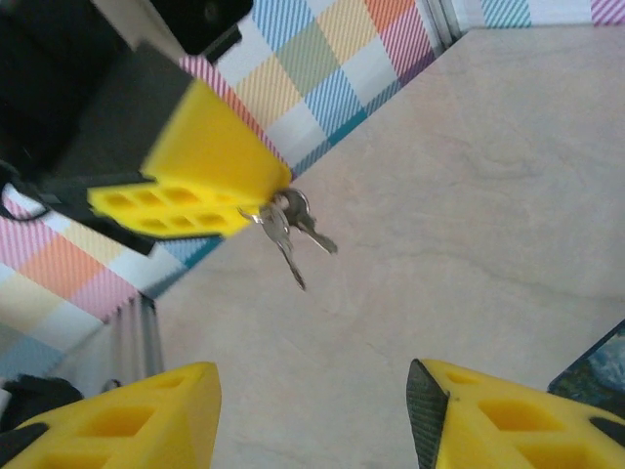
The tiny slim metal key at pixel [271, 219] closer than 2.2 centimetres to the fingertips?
no
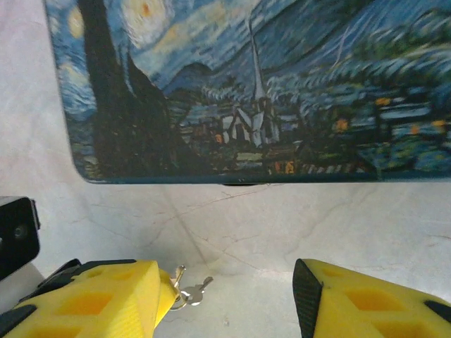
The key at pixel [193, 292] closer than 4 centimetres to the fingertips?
no
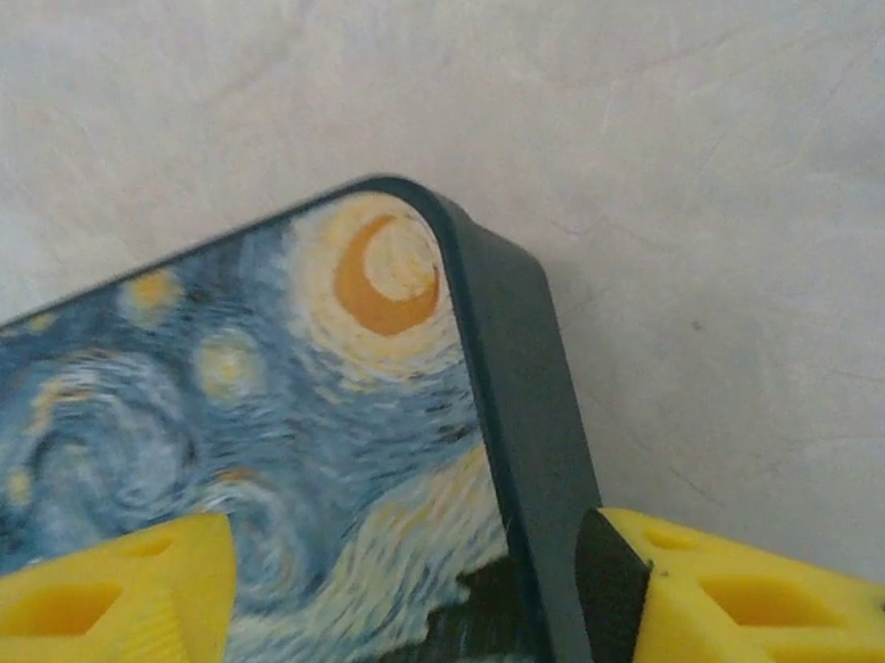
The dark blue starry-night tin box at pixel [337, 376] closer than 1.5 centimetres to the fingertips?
no
